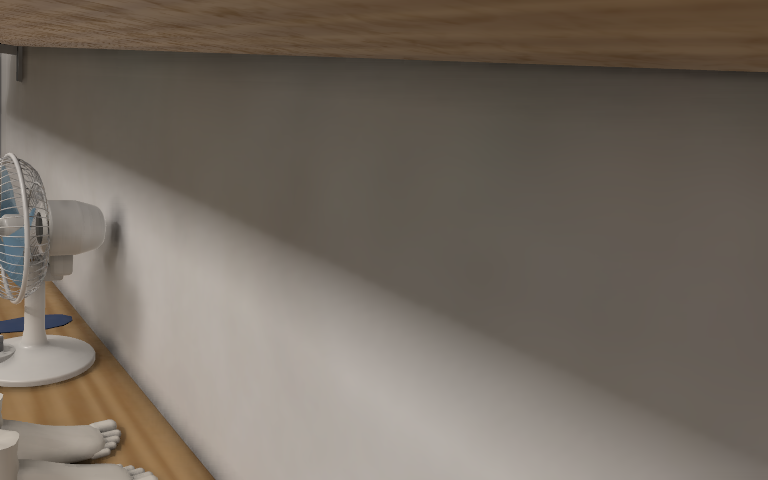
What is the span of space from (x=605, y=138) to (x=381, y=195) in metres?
0.231

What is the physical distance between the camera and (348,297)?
0.610m

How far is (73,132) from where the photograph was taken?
1365mm

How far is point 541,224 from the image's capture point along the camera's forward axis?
0.433 metres

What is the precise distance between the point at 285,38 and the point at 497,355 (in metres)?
0.311

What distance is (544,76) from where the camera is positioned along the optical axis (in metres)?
0.427

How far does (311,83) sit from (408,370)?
32.8cm

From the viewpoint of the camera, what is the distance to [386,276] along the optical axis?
1.851 ft

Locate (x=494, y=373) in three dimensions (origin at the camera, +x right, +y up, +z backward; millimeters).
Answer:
(89, -108, -471)

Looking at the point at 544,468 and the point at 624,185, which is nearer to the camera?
the point at 624,185

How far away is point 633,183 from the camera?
381 mm

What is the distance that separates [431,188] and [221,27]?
218 mm

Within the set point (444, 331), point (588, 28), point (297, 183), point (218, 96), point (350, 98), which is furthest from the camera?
point (218, 96)

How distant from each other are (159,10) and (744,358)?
44.0cm

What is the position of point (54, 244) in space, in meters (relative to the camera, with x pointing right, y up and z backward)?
(-0.592, -0.008, -1.047)

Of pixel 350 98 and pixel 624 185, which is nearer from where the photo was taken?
pixel 624 185

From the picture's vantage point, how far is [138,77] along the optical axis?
3.409ft

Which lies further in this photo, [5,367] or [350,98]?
[5,367]

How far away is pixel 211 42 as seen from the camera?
24.54 inches

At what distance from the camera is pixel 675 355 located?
0.365 metres

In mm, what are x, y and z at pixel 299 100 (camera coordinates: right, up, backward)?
(-96, 159, -664)

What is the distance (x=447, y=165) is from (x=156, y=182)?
26.11 inches

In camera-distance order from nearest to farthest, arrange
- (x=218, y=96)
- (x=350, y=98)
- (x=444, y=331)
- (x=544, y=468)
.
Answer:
1. (x=544, y=468)
2. (x=444, y=331)
3. (x=350, y=98)
4. (x=218, y=96)
